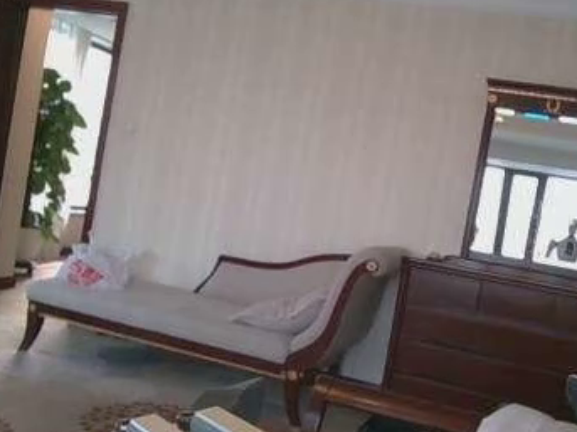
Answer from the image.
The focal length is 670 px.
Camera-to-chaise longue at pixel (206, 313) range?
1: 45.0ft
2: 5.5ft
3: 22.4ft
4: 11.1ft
4
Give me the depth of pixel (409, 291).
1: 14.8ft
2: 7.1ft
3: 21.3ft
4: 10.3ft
4
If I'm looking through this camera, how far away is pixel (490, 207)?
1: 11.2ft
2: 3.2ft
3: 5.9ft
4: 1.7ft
1
